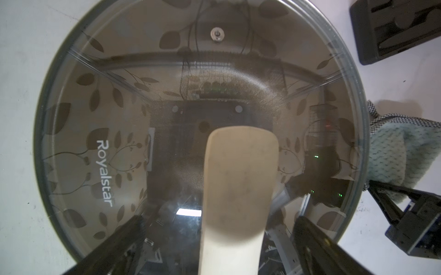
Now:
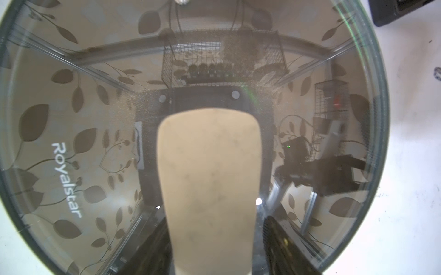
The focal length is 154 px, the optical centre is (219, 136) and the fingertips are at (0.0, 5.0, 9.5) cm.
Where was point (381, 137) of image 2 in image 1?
[363, 158]
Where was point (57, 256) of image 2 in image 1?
[77, 242]
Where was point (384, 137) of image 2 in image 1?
[365, 158]
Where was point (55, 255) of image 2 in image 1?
[75, 241]
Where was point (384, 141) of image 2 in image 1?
[365, 162]
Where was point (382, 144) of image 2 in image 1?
[363, 164]
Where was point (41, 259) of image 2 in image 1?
[64, 244]
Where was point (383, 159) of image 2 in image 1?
[363, 178]
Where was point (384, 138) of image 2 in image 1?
[365, 159]
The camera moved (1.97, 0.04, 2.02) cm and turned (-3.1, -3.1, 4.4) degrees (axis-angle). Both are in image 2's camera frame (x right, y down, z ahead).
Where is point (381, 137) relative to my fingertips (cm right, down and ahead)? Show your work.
Match in image 1: (363, 158)
Lens distortion: small
With the camera's turn undone = (363, 158) rotated by (3.1, 3.1, -4.4) degrees = (380, 139)
Disparity in y = 139 - 137 = 2 px, too small to triangulate
Depth ≈ 14.2 cm
Right of the camera = (x - centre x) · depth / focal length = (381 - 219) · 14.2 / 154 = 14.9 cm
Down from the camera = (y - centre y) · depth / focal length = (137 - 136) · 14.2 / 154 = 0.1 cm
From the fingertips = (right, down, depth) - fingertips = (14.9, 0.1, 14.2) - (0.0, 5.0, 9.5) = (14.9, -4.9, 4.7) cm
Is that point where the fingertips would close? no
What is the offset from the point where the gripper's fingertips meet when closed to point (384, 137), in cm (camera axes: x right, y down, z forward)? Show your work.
Match in image 1: (365, 158)
Lens distortion: small
With the camera's turn undone = (365, 158) rotated by (3.1, 3.1, -4.4) degrees = (382, 138)
Disparity in x = 382 - 384 = -2 px, too small to triangulate
Depth ≈ 14.2 cm
Right of the camera = (x - centre x) · depth / focal length = (384 - 219) · 14.2 / 154 = 15.2 cm
Down from the camera = (y - centre y) · depth / focal length = (137 - 136) · 14.2 / 154 = 0.1 cm
From the fingertips = (right, down, depth) - fingertips = (15.2, 0.1, 14.2) - (0.0, 5.0, 9.5) = (15.2, -4.9, 4.7) cm
Is that point where the fingertips would close? no
